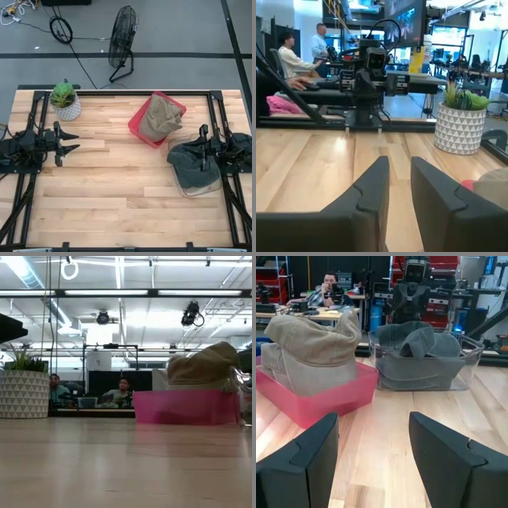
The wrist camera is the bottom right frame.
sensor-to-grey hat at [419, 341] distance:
48 centimeters
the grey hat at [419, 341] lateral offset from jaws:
right 12 centimeters
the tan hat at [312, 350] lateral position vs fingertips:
left 9 centimeters
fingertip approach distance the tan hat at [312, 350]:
31 centimeters
